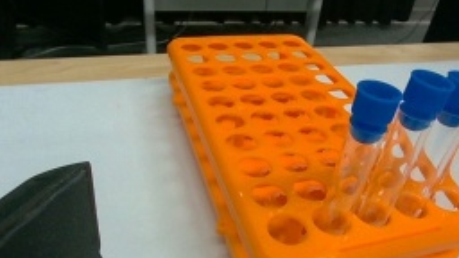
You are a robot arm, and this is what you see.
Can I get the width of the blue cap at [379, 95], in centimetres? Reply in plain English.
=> To grasp the blue cap at [379, 95], the gripper must open about 1.5 centimetres.
